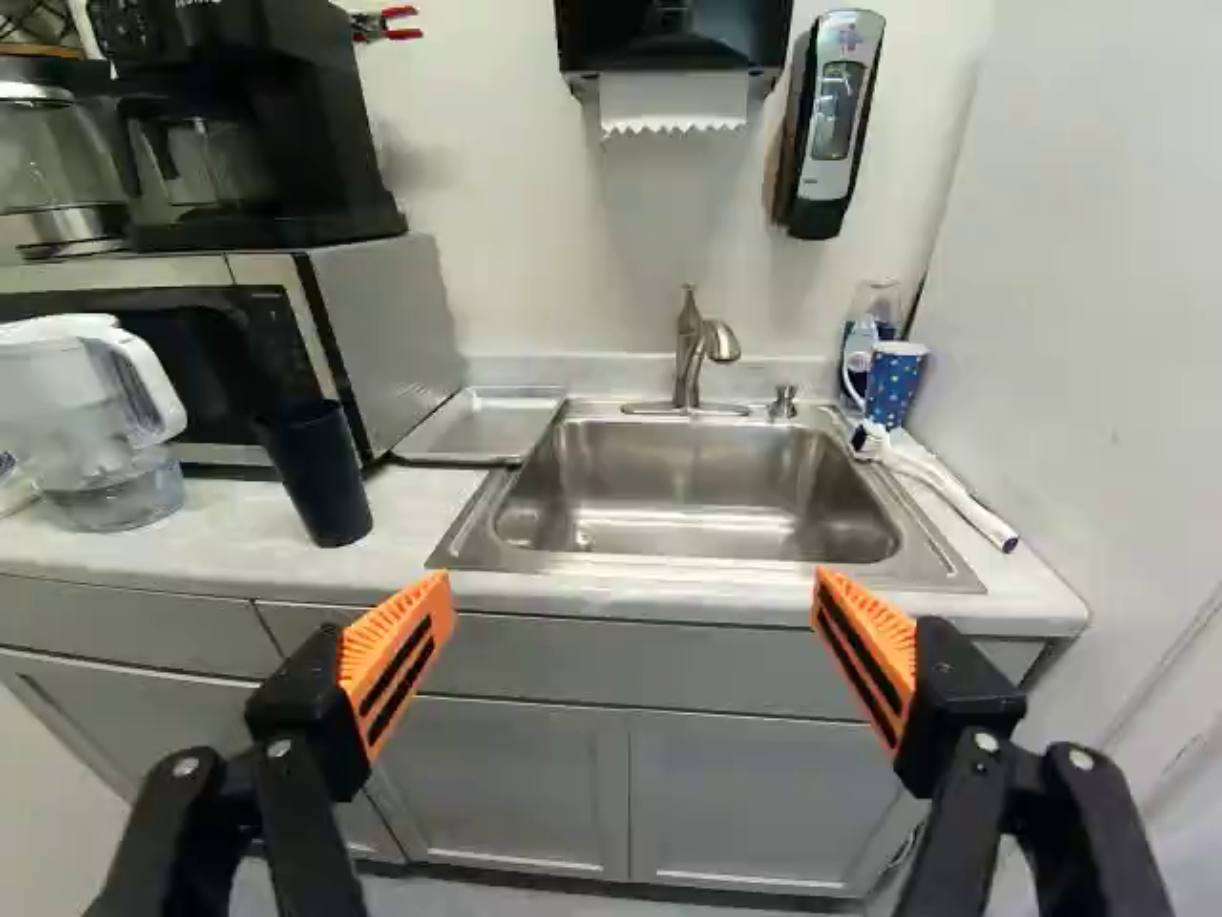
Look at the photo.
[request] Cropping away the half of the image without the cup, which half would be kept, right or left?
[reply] left
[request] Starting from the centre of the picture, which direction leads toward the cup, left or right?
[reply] left
